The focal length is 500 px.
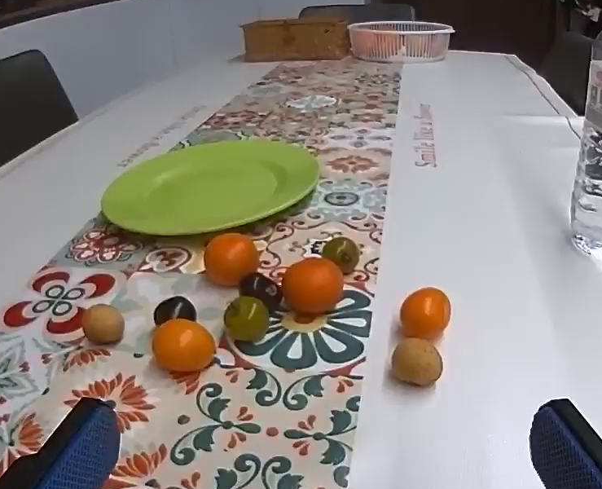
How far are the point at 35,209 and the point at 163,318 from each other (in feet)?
1.059

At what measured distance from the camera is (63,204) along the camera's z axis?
52.7 centimetres

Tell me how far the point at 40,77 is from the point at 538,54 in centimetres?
227.8

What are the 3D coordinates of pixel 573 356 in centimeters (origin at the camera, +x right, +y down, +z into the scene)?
(16.5, 6.8, 26.9)

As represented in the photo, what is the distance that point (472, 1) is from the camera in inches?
87.45

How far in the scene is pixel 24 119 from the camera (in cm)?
115.8

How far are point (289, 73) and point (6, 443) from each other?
92.9 centimetres

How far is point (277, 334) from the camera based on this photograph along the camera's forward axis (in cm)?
31.0

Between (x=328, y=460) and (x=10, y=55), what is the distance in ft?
4.715

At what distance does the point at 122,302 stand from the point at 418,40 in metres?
0.973

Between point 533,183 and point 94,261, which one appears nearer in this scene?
point 94,261

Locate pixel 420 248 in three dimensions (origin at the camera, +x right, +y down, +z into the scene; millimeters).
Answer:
(94, 3, 389)

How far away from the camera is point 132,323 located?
13.08 inches

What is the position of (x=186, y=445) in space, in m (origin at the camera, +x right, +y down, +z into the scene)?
(-0.060, 0.103, 0.239)

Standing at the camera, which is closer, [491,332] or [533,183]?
[491,332]

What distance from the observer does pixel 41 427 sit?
24.8 cm

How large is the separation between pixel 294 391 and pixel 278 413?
17 millimetres

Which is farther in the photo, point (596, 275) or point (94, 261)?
point (94, 261)

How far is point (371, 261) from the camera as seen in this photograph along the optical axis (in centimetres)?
37.8

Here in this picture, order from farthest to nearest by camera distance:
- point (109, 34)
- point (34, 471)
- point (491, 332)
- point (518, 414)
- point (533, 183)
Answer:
point (109, 34)
point (533, 183)
point (491, 332)
point (518, 414)
point (34, 471)

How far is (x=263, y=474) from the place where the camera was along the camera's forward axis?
0.222 meters

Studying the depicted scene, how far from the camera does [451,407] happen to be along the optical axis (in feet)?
0.815

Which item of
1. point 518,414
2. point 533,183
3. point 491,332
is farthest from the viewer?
point 533,183
